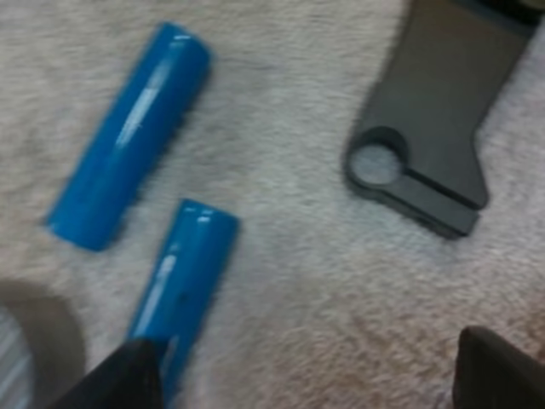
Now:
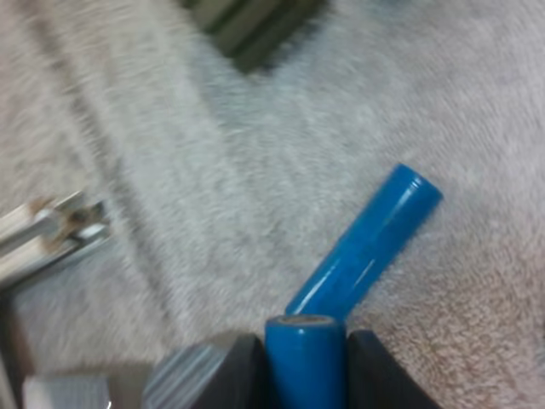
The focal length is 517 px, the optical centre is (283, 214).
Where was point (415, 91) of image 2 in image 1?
out of view
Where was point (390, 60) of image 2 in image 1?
out of view
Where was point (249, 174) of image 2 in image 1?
out of view
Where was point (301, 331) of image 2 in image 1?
moved
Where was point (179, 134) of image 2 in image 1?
out of view
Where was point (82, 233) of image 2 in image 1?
out of view
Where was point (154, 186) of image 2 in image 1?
out of view
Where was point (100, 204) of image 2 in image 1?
out of view
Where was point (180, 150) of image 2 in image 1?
out of view
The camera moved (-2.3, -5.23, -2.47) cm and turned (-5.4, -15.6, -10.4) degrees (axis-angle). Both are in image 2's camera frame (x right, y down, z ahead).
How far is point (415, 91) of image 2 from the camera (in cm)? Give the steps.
Same point in image 1: out of view, so can't triangulate
Estimated depth ≈ 16.4 cm
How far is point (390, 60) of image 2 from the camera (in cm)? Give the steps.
Same point in image 1: out of view, so can't triangulate
Estimated depth ≈ 16.7 cm
